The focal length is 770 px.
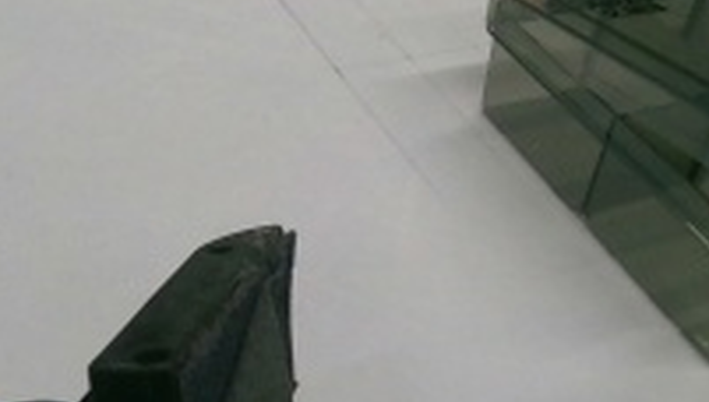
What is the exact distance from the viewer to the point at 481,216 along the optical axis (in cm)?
23.4

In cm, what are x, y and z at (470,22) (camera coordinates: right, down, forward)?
(5.0, -7.5, 32.4)

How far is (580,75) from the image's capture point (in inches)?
8.57

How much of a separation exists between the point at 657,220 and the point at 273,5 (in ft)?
0.600

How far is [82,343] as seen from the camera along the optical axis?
190mm

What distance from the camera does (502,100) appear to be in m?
0.260

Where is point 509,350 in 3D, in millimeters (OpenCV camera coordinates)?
(41, 39, 196)

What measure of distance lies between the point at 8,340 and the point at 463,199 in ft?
0.429

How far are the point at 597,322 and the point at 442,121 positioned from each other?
9.6 centimetres

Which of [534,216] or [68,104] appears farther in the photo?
[68,104]

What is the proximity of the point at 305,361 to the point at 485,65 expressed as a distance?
157mm

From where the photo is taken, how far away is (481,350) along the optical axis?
19.5cm

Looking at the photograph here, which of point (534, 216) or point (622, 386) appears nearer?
point (622, 386)

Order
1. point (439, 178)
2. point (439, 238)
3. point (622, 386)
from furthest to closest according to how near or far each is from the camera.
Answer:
point (439, 178)
point (439, 238)
point (622, 386)

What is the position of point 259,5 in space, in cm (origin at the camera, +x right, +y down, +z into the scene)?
(-3.7, -7.8, 31.8)

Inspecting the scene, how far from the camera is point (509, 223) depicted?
0.764ft

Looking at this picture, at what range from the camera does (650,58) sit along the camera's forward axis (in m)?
0.205

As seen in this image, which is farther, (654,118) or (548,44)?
(548,44)

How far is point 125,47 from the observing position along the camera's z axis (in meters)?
0.288

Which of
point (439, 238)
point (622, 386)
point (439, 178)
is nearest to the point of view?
point (622, 386)

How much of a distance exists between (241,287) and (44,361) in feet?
0.391

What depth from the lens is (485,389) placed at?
18.7cm

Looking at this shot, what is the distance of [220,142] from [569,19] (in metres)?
0.115
